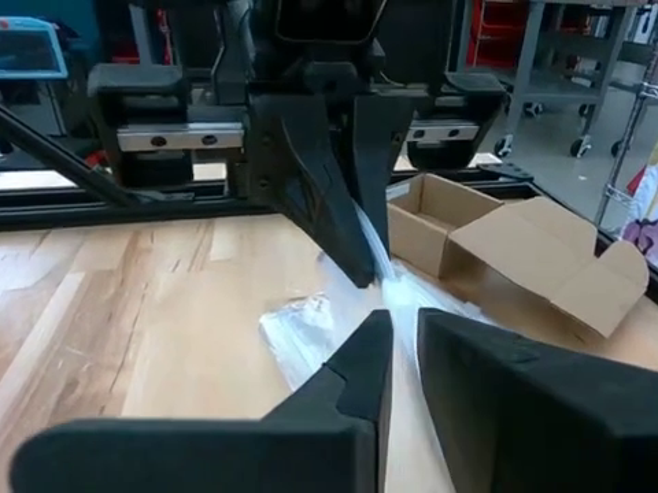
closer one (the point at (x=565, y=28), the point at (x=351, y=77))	point at (x=351, y=77)
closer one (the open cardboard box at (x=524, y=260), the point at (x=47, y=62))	open cardboard box at (x=524, y=260)
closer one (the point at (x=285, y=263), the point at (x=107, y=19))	point at (x=285, y=263)
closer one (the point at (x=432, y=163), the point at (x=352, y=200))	point at (x=352, y=200)
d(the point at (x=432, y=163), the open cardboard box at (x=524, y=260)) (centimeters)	17.3
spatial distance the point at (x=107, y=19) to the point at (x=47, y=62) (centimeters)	46.5
